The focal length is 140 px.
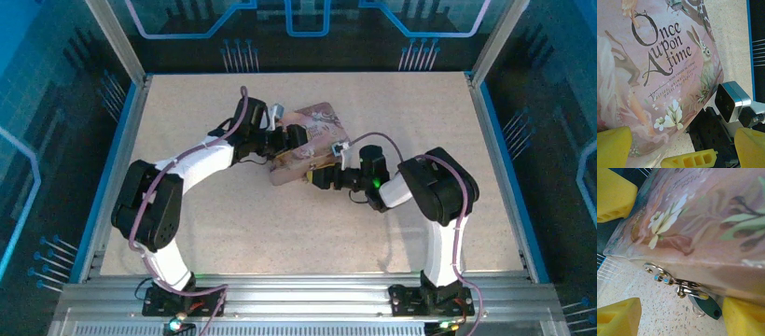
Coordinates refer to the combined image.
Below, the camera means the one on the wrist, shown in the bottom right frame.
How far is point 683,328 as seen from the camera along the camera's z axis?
0.134 m

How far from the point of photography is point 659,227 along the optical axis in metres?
0.079

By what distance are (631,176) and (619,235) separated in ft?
1.951

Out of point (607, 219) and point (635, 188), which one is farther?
point (607, 219)

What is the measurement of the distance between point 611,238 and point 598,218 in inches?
1.29

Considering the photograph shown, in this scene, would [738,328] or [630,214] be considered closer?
[738,328]

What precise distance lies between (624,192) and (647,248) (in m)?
0.067

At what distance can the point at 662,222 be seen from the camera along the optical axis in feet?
0.262

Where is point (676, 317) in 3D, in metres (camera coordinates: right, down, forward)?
(-0.005, 0.072, 0.148)

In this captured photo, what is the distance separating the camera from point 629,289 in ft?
0.877

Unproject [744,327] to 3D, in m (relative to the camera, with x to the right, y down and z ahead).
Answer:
(0.030, 0.036, 0.064)

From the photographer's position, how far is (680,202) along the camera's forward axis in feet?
0.246

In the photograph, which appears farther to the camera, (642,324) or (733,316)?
(642,324)

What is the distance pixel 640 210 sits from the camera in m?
0.127

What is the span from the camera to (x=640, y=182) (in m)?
0.634

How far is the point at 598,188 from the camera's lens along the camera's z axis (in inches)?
4.81

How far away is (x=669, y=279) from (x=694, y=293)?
0.061ft
